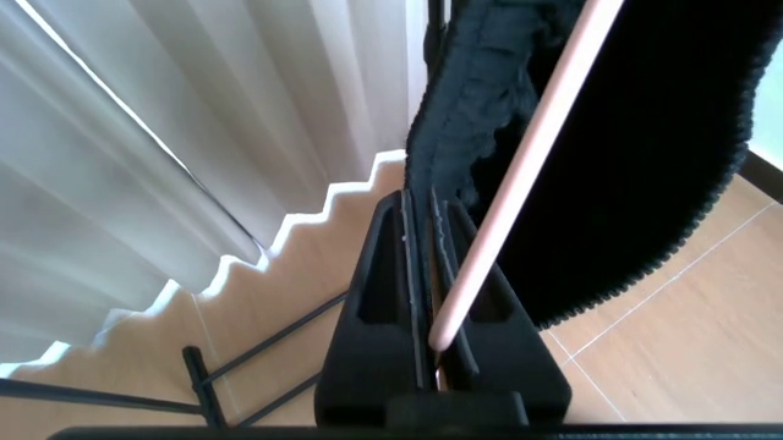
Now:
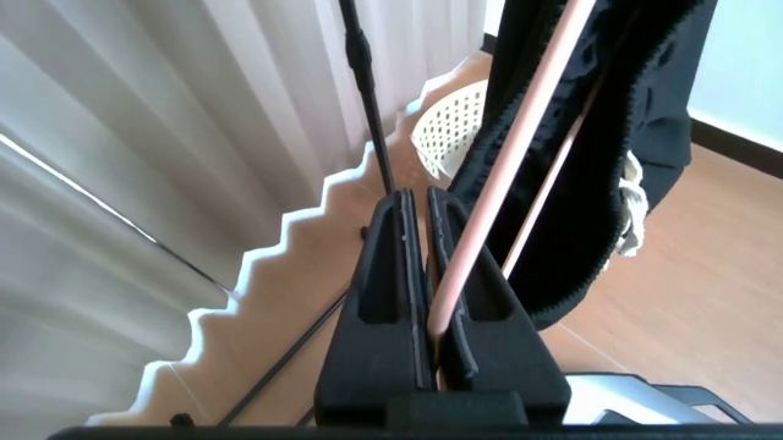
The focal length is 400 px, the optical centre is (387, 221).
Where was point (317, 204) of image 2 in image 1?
[365, 179]
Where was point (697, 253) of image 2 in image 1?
[762, 337]
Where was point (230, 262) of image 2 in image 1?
[270, 221]
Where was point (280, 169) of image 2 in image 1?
[337, 140]
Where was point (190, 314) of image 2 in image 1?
[222, 258]
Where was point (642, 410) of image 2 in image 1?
out of view
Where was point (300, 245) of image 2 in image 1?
[341, 217]
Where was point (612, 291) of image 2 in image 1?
[649, 351]
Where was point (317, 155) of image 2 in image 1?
[376, 134]
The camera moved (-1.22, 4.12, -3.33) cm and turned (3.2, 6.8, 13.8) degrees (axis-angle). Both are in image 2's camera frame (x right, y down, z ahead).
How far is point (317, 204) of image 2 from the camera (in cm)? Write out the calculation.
In image 1: (365, 179)
Lens distortion: small
With the camera's turn undone = (365, 179) rotated by (-3.2, -6.8, -13.8) degrees = (311, 213)
Parallax in y = 213 - 204 = 9 px, too small to triangulate
Estimated depth ~ 146.3 cm
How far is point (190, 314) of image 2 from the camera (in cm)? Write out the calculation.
In image 1: (222, 258)
Lens distortion: small
With the camera's turn undone = (222, 258) rotated by (-3.2, -6.8, -13.8) degrees = (179, 330)
Parallax in y = 330 - 314 = 16 px
Pixels from centre = 330 - 221 = 109 px
Depth = (focal length * move down - pixels from centre * move ahead) / parallax = (400 * 4.12 - 109 * (-3.33)) / 16 = (1648 - (-362.97)) / 16 = 2010.97 / 16 = 125.7 cm
